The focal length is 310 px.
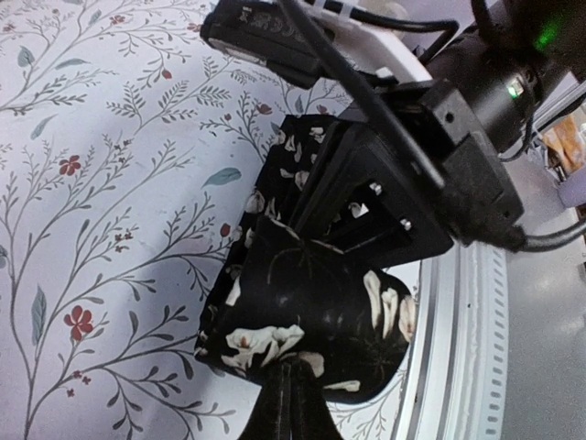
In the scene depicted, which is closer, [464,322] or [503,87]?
[503,87]

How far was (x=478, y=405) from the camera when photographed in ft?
0.604

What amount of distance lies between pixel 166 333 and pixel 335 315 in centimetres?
9.1

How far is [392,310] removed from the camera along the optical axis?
9.3 cm

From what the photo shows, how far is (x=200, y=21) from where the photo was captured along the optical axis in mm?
253

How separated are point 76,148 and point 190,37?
149 mm

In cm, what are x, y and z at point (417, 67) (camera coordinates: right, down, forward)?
(5.1, -5.9, 10.7)

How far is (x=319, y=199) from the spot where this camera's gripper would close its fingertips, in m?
0.069

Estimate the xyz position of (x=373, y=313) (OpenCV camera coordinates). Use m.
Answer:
(0.025, 0.030, 0.089)

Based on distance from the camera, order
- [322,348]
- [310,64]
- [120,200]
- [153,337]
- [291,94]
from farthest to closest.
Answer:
1. [291,94]
2. [120,200]
3. [153,337]
4. [310,64]
5. [322,348]

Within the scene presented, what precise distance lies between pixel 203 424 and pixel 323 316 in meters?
0.093

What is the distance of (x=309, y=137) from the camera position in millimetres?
222

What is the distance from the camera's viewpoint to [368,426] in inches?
5.90

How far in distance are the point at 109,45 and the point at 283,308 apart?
24.4cm

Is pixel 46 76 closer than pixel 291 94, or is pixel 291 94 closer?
pixel 46 76

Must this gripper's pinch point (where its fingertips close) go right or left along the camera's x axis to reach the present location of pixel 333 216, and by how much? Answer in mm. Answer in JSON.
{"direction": "right", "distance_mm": 18}

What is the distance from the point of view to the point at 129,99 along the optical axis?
183 millimetres

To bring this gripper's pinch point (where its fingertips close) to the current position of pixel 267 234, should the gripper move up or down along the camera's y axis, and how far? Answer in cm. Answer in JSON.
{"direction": "up", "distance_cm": 4.6}

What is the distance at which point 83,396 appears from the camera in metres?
0.103

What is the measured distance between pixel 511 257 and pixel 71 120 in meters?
0.423

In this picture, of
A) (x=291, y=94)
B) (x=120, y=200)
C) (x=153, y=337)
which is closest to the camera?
(x=153, y=337)

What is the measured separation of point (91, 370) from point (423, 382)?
7.75 inches

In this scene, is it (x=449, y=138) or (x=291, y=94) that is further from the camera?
(x=291, y=94)

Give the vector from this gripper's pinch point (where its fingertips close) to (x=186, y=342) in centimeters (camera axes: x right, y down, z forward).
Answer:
(-5.0, 0.9, 4.2)

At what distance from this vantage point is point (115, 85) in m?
0.182

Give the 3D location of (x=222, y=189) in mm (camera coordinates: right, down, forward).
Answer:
(-41, -16, 182)

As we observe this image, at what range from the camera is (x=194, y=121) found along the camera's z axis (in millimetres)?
197
